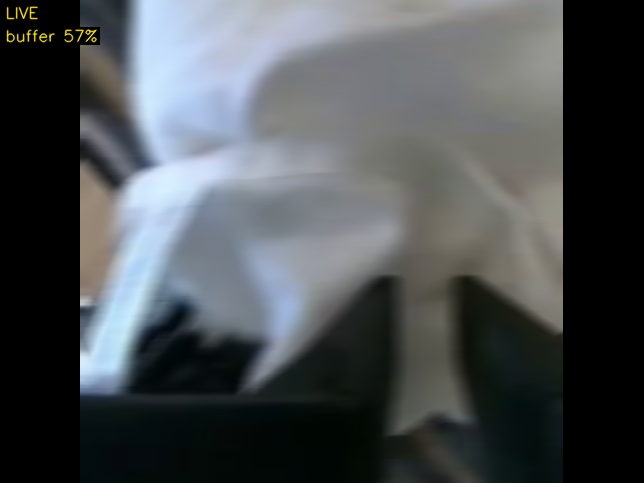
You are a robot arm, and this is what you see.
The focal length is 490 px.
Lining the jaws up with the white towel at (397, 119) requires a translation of 0.007m left and 0.038m up.
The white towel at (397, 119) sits 0.112m from the camera.
